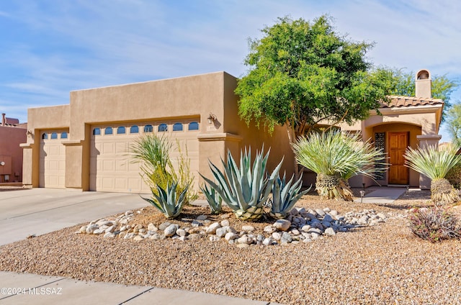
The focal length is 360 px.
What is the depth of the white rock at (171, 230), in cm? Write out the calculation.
Endpoints: (164, 235), (178, 225)
Real size ~ 30.1 cm
Size in the image = sqrt((178 - 164)**2 + (235 - 225)**2) = 17 px
Distance from the camera = focal length * real size / size in the image = 360 * 30.1 / 17 = 637.4 cm
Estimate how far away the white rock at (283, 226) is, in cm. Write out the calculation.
Endpoints: (273, 224), (290, 225)
Real size ~ 31.3 cm
Size in the image = sqrt((290 - 273)**2 + (225 - 224)**2) = 17 px
Distance from the camera = focal length * real size / size in the image = 360 * 31.3 / 17 = 662.8 cm
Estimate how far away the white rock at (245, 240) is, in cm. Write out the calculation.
Endpoints: (237, 239), (253, 240)
Real size ~ 25.5 cm
Size in the image = sqrt((253 - 237)**2 + (240 - 239)**2) = 16 px
Distance from the camera = focal length * real size / size in the image = 360 * 25.5 / 16 = 573.8 cm
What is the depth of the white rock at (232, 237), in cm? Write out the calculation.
Endpoints: (224, 238), (238, 234)
Real size ~ 22.9 cm
Size in the image = sqrt((238 - 224)**2 + (238 - 234)**2) = 15 px
Distance from the camera = focal length * real size / size in the image = 360 * 22.9 / 15 = 549.6 cm
